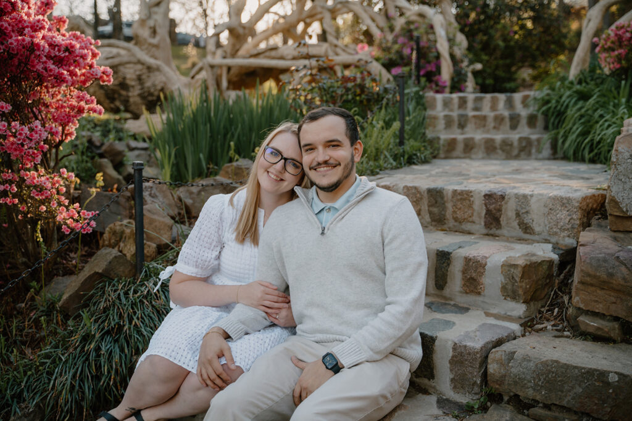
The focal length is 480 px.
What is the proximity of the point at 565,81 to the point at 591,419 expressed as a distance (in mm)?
4433

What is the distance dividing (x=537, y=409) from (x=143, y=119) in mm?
6996

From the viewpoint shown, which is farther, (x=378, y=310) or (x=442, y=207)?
(x=442, y=207)

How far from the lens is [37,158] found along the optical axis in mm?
2855

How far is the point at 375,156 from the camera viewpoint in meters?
4.40

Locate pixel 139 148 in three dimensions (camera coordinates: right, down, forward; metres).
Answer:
(-2.05, -0.72, 5.61)

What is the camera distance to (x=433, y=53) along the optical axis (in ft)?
25.2

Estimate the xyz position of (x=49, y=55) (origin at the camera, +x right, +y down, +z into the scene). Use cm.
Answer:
(-159, -92, 288)

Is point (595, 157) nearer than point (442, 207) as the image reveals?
No

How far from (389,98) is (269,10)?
5.61 metres

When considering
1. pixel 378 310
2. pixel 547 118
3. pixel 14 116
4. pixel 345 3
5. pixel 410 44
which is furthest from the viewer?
pixel 345 3

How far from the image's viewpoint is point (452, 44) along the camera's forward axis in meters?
8.02

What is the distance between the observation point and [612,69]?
184 inches

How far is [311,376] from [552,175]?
9.15 feet

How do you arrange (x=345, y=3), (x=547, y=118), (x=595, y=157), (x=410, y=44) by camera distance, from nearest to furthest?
(x=595, y=157)
(x=547, y=118)
(x=410, y=44)
(x=345, y=3)

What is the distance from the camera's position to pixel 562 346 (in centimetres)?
201

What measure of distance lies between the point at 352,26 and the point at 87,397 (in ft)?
35.4

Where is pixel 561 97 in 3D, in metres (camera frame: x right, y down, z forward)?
(2.58, -1.19, 5.07)

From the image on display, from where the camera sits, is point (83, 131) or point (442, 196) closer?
point (442, 196)

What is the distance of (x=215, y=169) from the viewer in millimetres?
4301

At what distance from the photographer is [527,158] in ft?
16.7

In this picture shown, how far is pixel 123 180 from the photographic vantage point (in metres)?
4.59

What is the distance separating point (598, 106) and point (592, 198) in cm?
222
